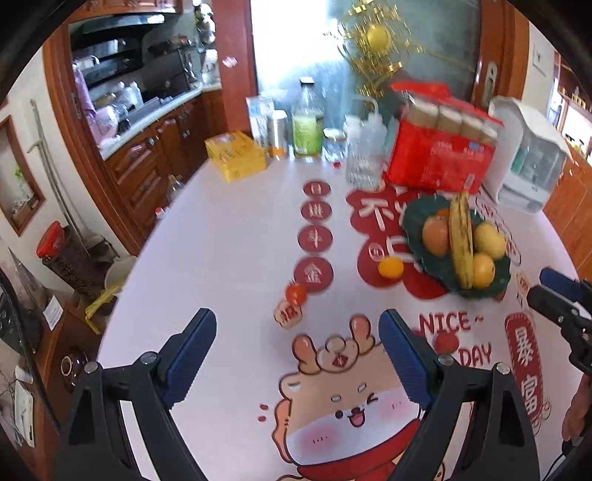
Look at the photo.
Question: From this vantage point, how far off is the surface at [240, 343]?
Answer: 0.254 m.

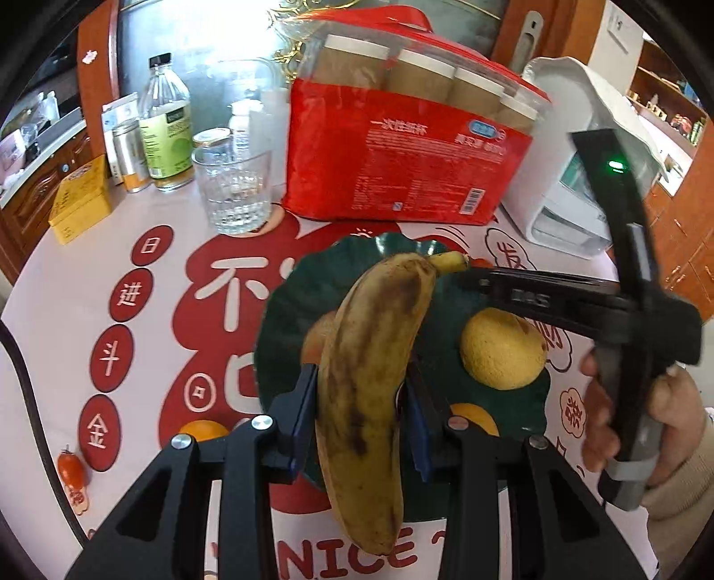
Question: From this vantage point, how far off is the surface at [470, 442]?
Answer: 0.067 m.

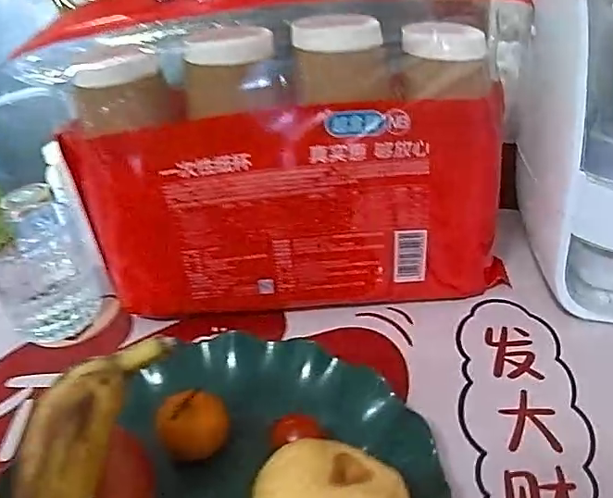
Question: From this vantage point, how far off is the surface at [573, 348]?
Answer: 0.363 m.

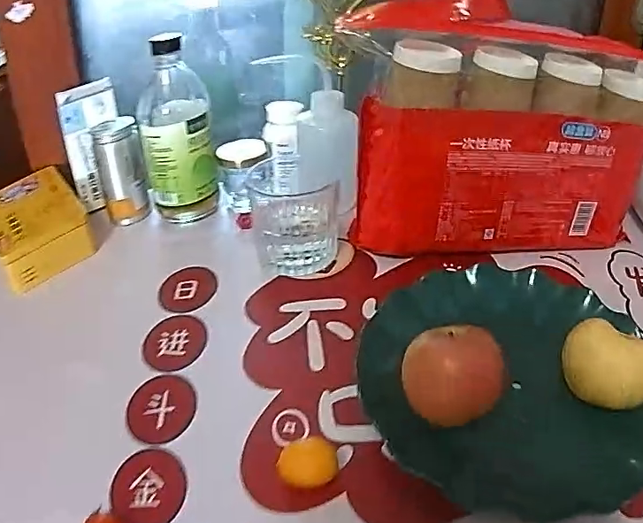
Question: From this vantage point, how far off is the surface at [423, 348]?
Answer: 0.337 m.

